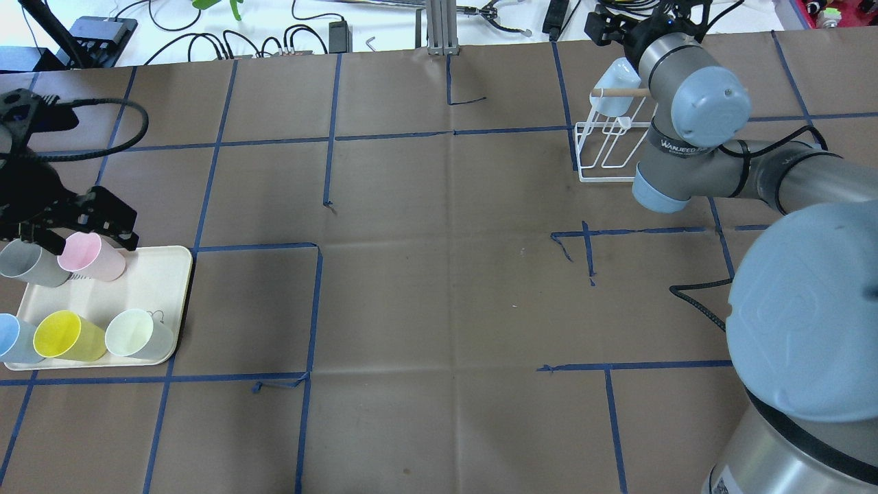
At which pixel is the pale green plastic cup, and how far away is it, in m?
(134, 333), 0.807 m
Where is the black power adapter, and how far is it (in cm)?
(340, 38), 120.2 cm
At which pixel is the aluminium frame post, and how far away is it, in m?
(442, 15), 0.975 m
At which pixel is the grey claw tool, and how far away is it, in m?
(489, 12), 1.214 m
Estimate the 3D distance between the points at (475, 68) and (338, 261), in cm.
52.2
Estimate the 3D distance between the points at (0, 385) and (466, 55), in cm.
107.0
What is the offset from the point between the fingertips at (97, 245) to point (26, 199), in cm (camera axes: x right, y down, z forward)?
2.4, -4.4, -12.9
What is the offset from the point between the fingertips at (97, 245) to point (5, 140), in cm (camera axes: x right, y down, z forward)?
2.7, -9.4, -15.4
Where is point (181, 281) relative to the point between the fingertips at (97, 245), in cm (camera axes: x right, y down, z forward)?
-5.6, 6.6, 29.2
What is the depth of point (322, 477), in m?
0.730
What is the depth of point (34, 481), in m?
0.750
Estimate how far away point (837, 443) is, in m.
0.259
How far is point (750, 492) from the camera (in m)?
0.332
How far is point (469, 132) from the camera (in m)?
0.984
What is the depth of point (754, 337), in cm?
28.6
